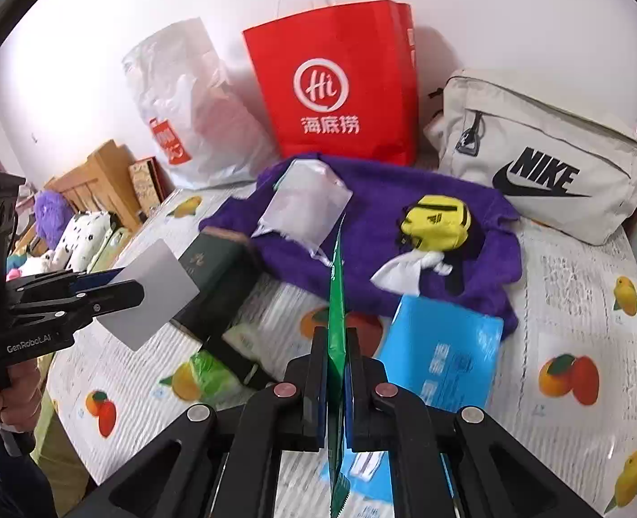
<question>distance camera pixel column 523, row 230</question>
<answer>29.0 centimeters.</answer>
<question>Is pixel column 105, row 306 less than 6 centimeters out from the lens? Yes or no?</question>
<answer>No.</answer>
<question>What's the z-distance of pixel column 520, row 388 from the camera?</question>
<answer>17.8 centimeters.</answer>
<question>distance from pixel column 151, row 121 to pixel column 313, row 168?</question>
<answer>31.3 centimeters.</answer>
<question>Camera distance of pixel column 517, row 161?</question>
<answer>26.6 centimeters.</answer>
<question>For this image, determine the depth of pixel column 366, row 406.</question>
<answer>7.0 centimeters.</answer>
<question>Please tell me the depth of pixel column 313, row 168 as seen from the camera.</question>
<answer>39.1 centimeters.</answer>
